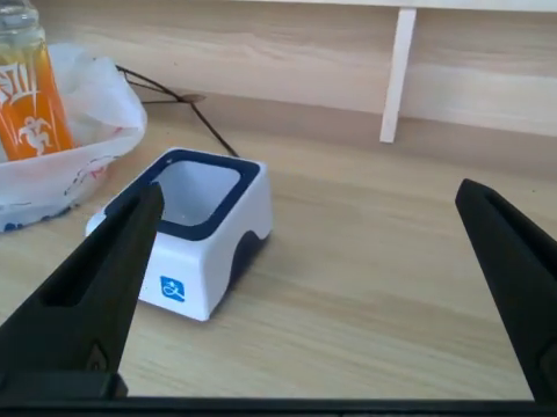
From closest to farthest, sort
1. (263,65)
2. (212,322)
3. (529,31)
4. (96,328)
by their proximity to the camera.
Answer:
(96,328), (212,322), (529,31), (263,65)

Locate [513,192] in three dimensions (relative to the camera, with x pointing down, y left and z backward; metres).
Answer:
(-0.016, -0.245, -0.387)

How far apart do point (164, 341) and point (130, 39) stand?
61.0 cm

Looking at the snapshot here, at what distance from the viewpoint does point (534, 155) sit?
1.481ft

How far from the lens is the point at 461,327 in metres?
0.25

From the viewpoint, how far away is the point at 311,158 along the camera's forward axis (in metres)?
0.46

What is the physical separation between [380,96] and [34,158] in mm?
454

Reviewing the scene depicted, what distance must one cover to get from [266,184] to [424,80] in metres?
0.35

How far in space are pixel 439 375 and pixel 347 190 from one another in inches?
8.36

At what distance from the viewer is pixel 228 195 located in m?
0.27

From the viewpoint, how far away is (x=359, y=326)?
0.26m

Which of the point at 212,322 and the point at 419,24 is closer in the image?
the point at 212,322

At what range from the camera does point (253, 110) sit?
600mm

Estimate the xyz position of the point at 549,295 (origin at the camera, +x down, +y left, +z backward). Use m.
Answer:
(0.018, -0.056, -0.077)

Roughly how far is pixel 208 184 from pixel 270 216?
6.0cm

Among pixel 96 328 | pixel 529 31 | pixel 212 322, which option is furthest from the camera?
pixel 529 31

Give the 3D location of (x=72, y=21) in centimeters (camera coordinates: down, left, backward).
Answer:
(-34.8, 38.1, -70.3)

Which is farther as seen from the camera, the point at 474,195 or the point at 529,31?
the point at 529,31

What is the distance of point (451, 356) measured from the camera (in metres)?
0.24

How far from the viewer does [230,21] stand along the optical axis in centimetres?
59.3

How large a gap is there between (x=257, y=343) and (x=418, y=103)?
1.439ft

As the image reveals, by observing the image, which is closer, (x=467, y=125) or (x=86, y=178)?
(x=86, y=178)

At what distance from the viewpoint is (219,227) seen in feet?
0.80
